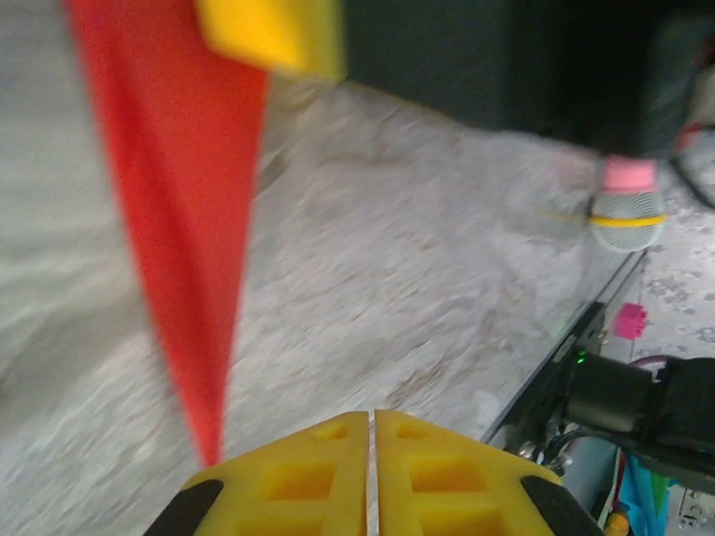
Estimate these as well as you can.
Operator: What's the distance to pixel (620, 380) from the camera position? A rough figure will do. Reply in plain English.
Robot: The z-distance from the camera to pixel (620, 380) is 34cm.
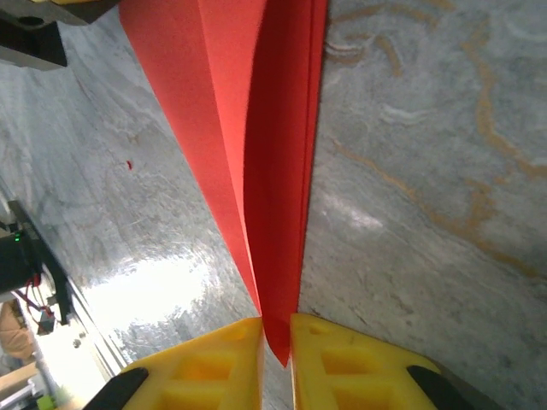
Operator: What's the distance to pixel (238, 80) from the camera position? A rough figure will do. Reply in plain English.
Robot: The z-distance from the camera to pixel (238, 80) is 8cm.
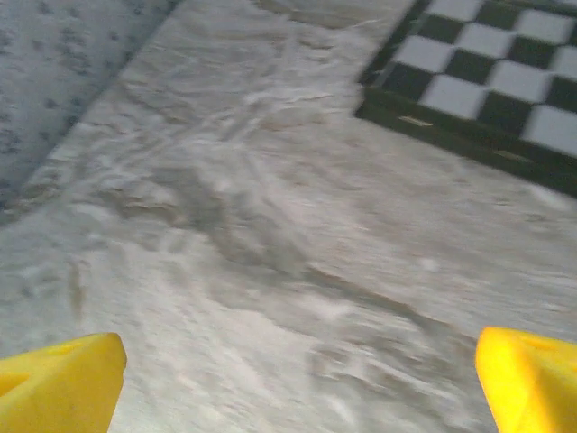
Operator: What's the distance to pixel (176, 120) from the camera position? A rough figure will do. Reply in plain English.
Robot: The z-distance from the camera to pixel (176, 120) is 35cm.
